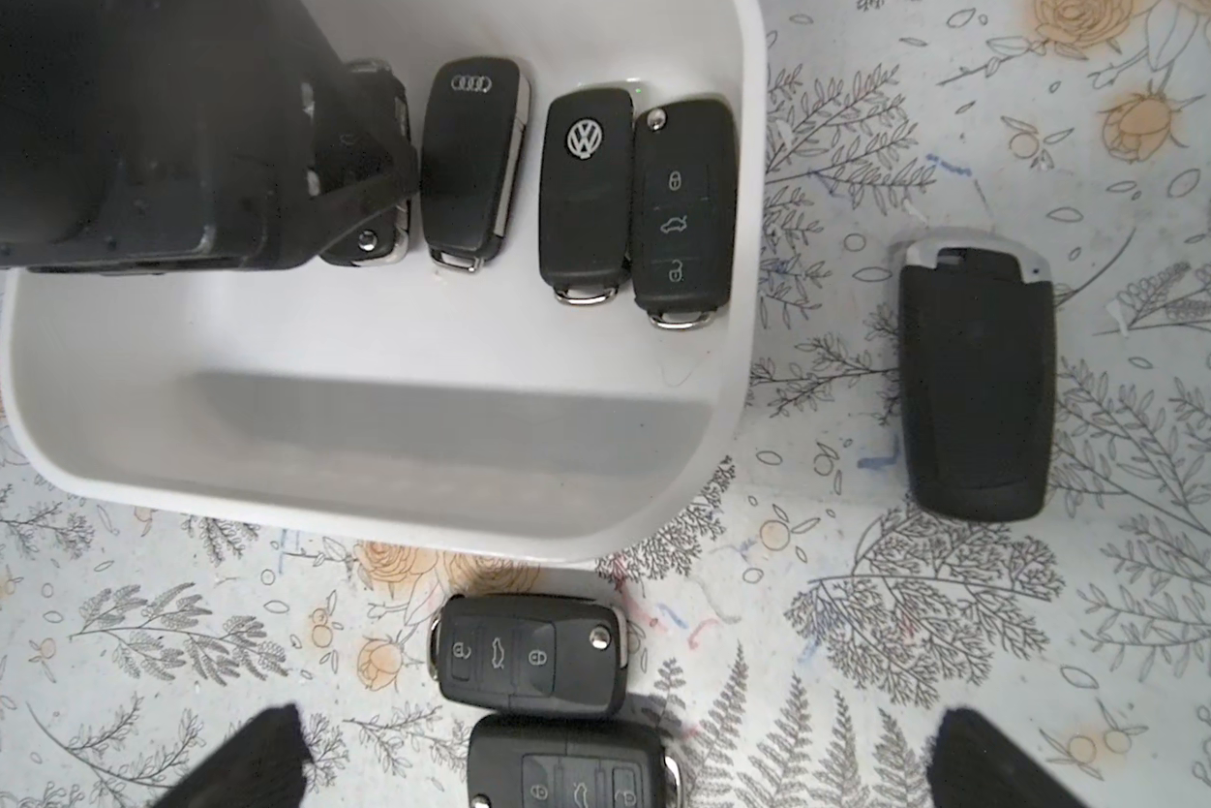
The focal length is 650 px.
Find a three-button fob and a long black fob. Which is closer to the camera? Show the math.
Three-button fob: at (681, 216), depth ≈ 20.5 cm
Long black fob: at (979, 388), depth ≈ 18.1 cm
Depths: 18.1 < 20.5
Closer to the camera: long black fob
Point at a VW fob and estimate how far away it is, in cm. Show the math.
Pixel: (585, 191)
Opposite edges: (539, 191), (631, 195)
Apparent size = √((631 - 539)² + (195 - 191)²) = 92 px
Real size ≈ 3.1 cm
Distance from the camera = focal length × real size / apparent size = 650 × 3.1 / 92 = 21.9 cm
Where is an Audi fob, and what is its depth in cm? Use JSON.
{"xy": [474, 161], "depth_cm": 22.7}
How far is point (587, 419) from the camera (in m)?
0.224
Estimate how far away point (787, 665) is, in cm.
20.2
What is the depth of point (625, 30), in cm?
21.4
